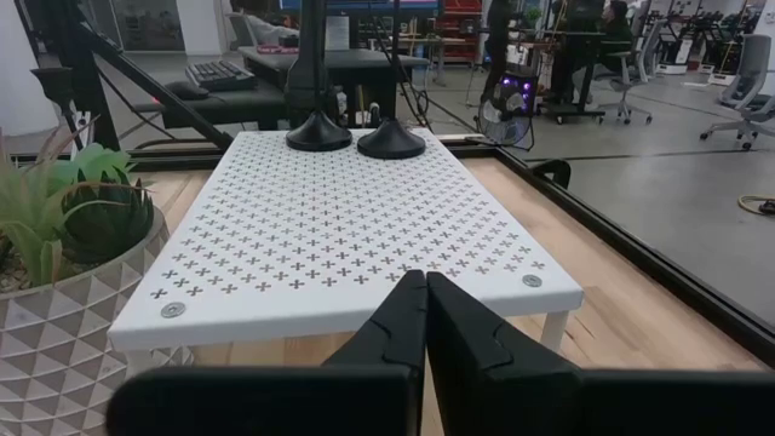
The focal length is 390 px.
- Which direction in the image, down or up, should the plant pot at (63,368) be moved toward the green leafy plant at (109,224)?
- up
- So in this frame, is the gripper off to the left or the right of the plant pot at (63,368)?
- right
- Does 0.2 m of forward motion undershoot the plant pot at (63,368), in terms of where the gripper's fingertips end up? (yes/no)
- no
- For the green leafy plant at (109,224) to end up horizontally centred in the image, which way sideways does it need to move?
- right
